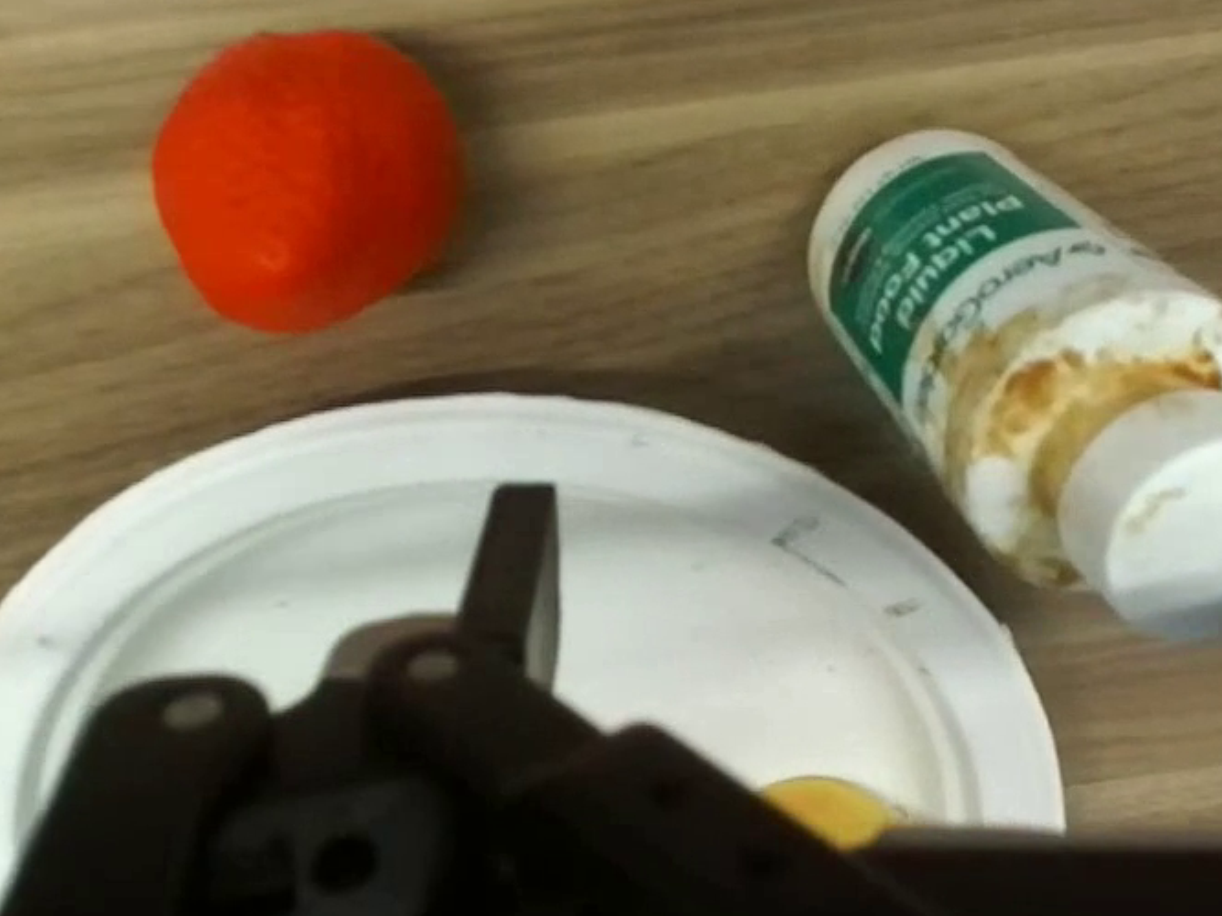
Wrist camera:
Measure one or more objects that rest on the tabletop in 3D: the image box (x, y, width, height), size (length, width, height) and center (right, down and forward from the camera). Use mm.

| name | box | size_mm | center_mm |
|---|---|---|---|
| red clay ball | [152, 31, 312, 302] | [38, 38, 50] | [-42, -45, 200] |

